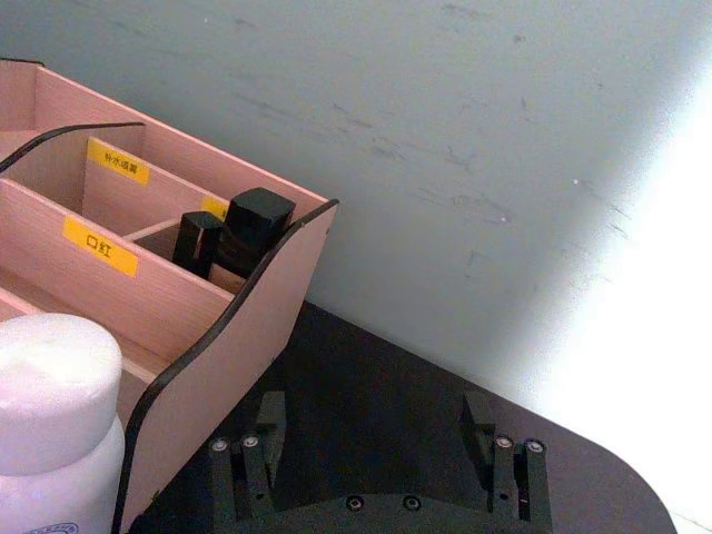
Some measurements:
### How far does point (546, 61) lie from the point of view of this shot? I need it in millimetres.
~331mm

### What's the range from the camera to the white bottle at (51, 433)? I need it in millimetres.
~104mm

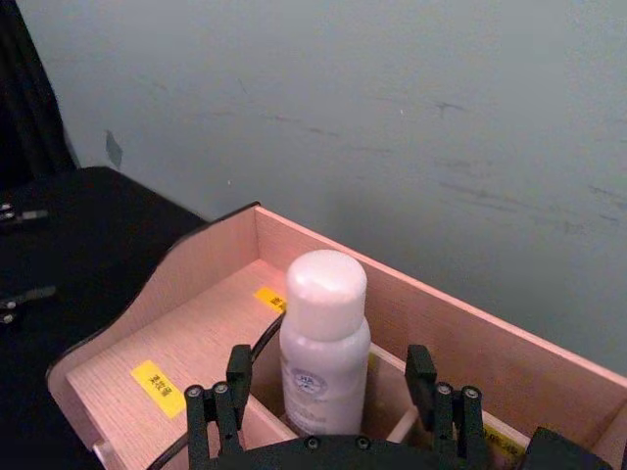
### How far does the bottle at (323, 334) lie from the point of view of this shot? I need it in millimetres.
~164mm

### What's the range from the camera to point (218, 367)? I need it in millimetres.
~255mm

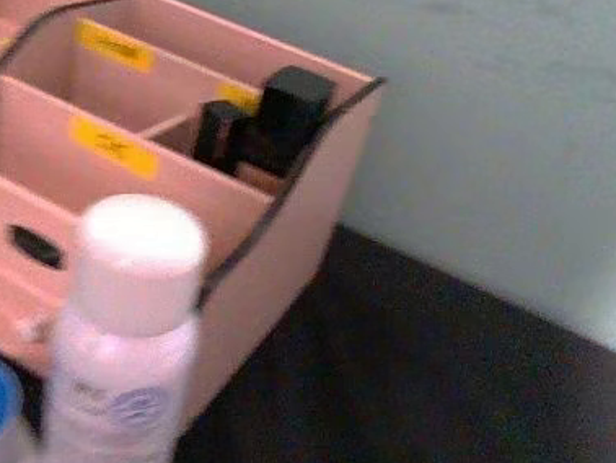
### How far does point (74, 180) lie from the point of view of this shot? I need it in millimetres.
~323mm

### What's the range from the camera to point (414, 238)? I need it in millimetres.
~506mm

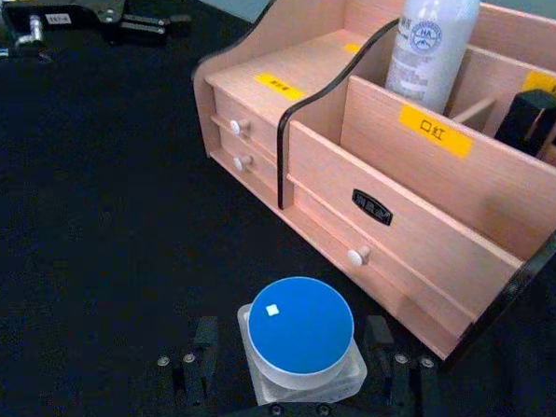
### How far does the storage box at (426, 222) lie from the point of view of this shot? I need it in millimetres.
~193mm

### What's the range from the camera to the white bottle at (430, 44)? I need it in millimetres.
~222mm

